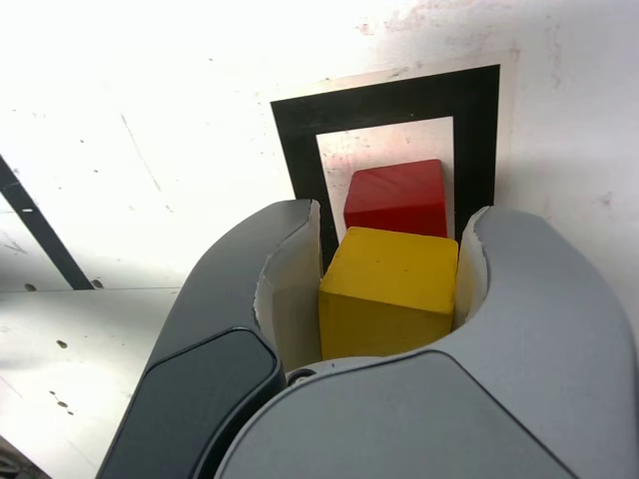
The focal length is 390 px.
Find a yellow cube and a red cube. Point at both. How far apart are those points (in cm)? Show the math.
Yellow cube: pixel (375, 321), depth ≈ 11.3 cm
Red cube: pixel (395, 197), depth ≈ 16.1 cm
Difference across the image ≈ 4.4 cm
Depth difference = 16.1 − 11.3 = 4.8 cm
Distance = √(difference across the image² + depth difference²) = √(4.4² + 4.8²) = 6.5 cm
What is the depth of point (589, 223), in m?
0.18
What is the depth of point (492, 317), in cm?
6.7
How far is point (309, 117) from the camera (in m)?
0.18
